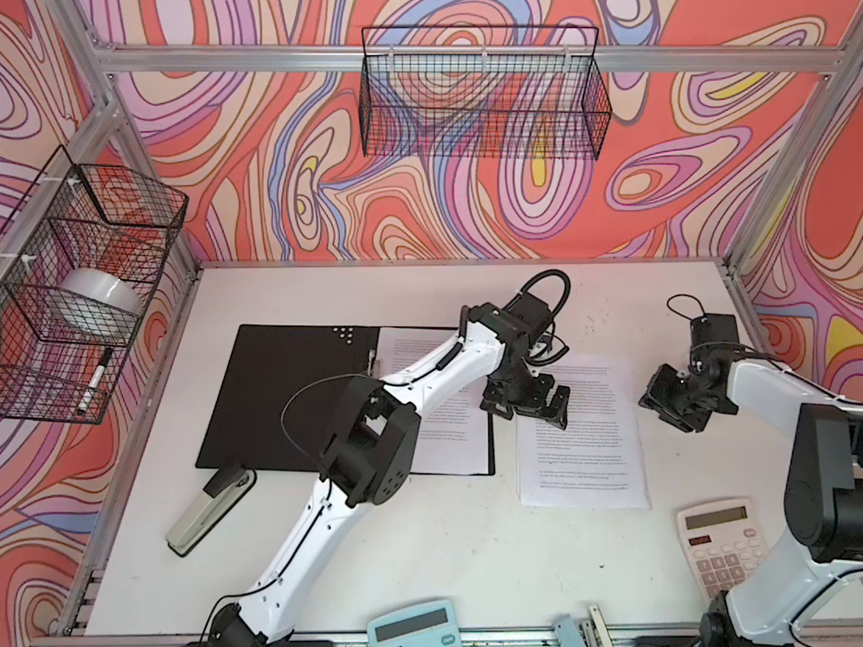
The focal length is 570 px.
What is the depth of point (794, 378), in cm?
63.3
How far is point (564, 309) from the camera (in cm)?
92.5
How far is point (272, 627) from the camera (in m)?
0.638
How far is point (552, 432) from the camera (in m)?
0.980
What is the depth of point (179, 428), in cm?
97.7
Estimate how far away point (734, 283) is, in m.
1.272
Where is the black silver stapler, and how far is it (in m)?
(202, 518), 0.846 m
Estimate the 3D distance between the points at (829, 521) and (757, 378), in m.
0.201
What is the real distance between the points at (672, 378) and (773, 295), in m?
0.426
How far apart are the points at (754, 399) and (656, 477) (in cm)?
31.5
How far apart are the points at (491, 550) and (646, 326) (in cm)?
54.4
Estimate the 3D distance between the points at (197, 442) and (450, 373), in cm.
52.4
